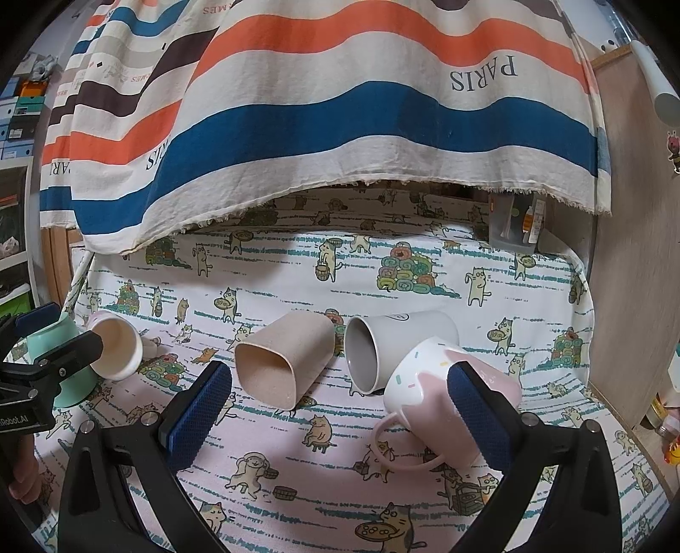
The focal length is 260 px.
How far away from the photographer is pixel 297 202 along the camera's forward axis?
46.7 centimetres

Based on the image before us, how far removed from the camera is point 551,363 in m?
0.293

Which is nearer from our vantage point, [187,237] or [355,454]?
[355,454]

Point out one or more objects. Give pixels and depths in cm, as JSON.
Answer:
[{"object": "grey cup", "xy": [395, 345], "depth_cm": 23.6}]

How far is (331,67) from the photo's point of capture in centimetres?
22.7

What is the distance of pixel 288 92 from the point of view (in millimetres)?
238

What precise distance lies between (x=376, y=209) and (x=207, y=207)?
0.303 m

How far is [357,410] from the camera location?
23.7cm

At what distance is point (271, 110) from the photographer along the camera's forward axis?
231 millimetres

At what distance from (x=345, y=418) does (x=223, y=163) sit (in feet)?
0.907

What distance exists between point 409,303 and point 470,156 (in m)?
0.219

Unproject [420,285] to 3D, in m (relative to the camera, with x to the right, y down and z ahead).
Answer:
(0.103, -0.002, 0.321)

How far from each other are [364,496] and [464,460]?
0.076 m

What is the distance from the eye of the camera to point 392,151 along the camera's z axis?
22.8 centimetres

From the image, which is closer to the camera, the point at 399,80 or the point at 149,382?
the point at 399,80

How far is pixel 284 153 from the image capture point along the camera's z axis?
261 millimetres

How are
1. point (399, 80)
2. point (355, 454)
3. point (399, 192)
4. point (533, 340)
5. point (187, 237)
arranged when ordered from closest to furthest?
1. point (355, 454)
2. point (399, 80)
3. point (533, 340)
4. point (187, 237)
5. point (399, 192)

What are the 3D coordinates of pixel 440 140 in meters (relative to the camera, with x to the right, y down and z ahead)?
(0.129, -0.189, 0.279)
